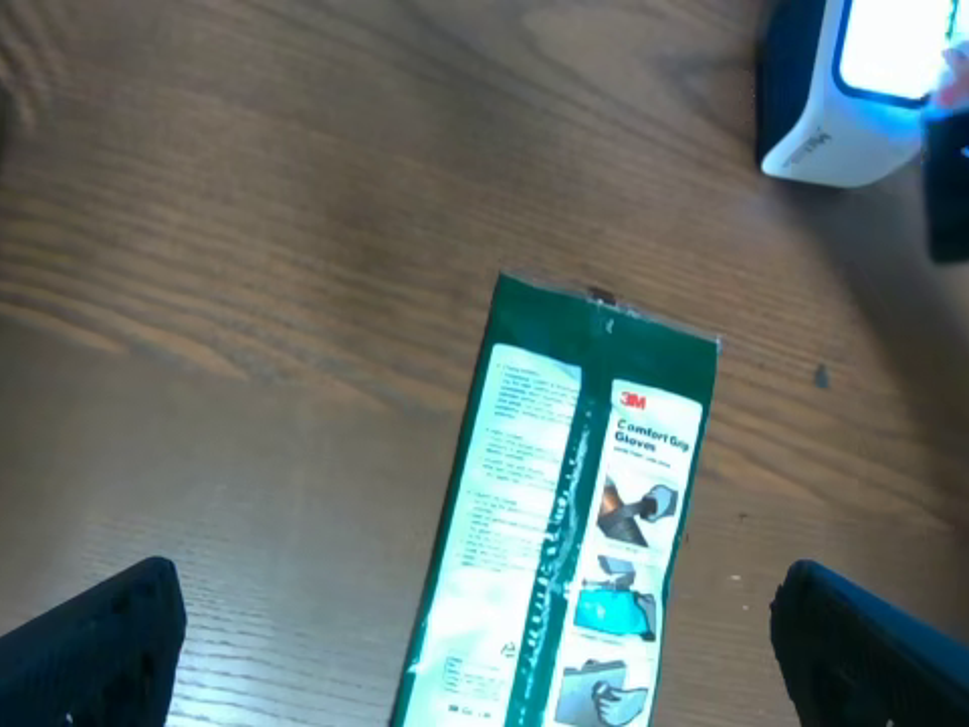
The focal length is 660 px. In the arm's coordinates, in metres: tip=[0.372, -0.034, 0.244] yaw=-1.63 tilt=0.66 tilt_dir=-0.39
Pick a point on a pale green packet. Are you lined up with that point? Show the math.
Pale green packet: at (560, 534)
Spot straight below the gripper: (348, 507)
Offset right in the image: about 0.111 m
Offset up in the image: about -0.012 m
Image right, in the arm's axes = (cos(yaw), sin(yaw)) = (cos(-1.63), sin(-1.63)) = (-0.059, -0.998)
Image up, in the arm's axes = (-sin(yaw), cos(yaw)) = (0.998, -0.059)
Move = offset right * image right + offset up * image up = 0.111 * (-0.059, -0.998) + (-0.012) * (0.998, -0.059) = (-0.019, -0.110) m
Goal = tip + move = (0.372, -0.034) + (-0.019, -0.110) = (0.353, -0.144) m
Distance to move = sqrt((-0.019)^2 + (-0.110)^2) = 0.112 m
Lined up (within 0.02 m)? 0.112 >= 0.02, so no
